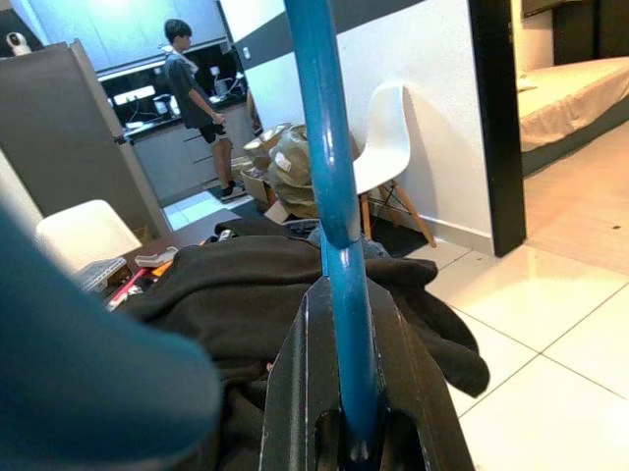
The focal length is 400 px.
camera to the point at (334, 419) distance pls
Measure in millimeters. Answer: 65 millimeters or so.
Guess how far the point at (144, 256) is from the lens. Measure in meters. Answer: About 0.796 meters.
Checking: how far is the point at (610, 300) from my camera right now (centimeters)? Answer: The camera is 126.4 centimeters from the point at (610, 300).
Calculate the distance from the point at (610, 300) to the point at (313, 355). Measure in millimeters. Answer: That's roughly 1528 millimeters.
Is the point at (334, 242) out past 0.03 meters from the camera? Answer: Yes.
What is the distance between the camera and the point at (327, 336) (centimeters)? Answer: The point at (327, 336) sits about 7.6 centimeters away.
